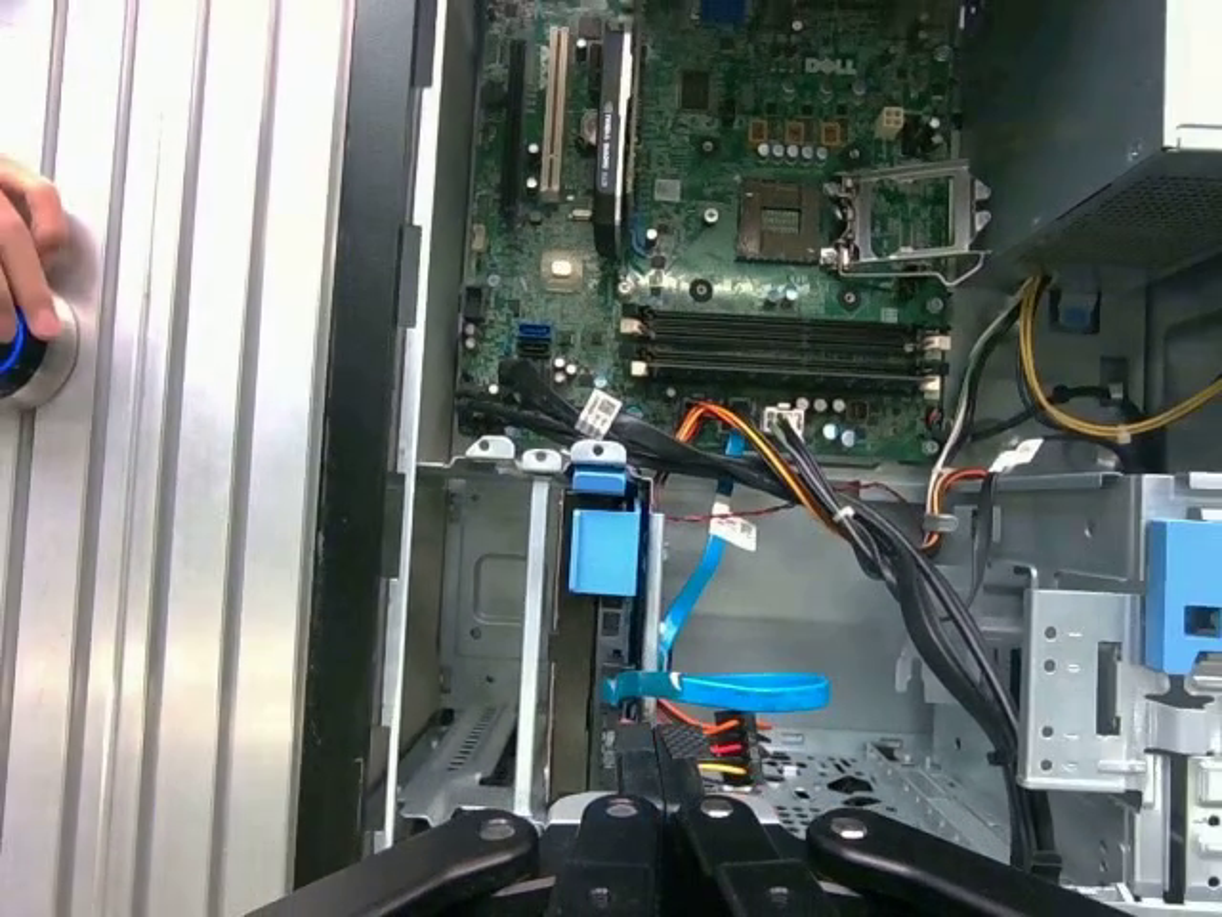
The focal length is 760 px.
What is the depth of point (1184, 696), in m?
0.226
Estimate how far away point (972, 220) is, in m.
0.355
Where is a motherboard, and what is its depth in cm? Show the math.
Position in the image: (722, 195)
Edge pixels: (472, 197), (971, 237)
Apparent span = √((971 - 472)² + (237 - 197)²) = 501 px
Real span ≈ 24.4 cm
Depth = focal length · real span / apparent span = 760 · 24.4 / 501 = 37.0 cm
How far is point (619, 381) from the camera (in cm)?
37.9
